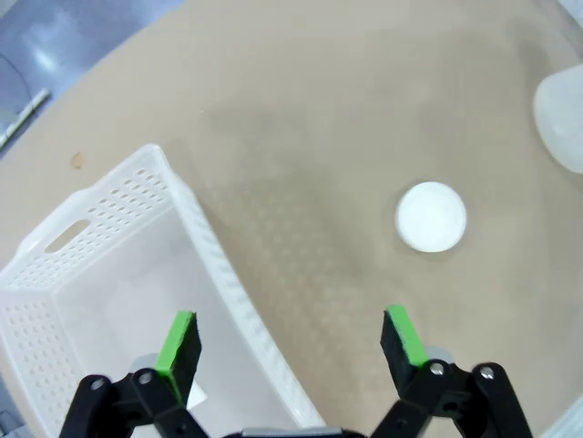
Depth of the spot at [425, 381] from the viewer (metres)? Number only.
0.085
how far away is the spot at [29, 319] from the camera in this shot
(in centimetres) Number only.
22.2
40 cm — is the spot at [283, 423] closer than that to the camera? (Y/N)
Y
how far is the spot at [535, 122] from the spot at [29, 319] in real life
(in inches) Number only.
20.2
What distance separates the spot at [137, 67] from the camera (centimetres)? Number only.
29.4
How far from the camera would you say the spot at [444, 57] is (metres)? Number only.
0.263
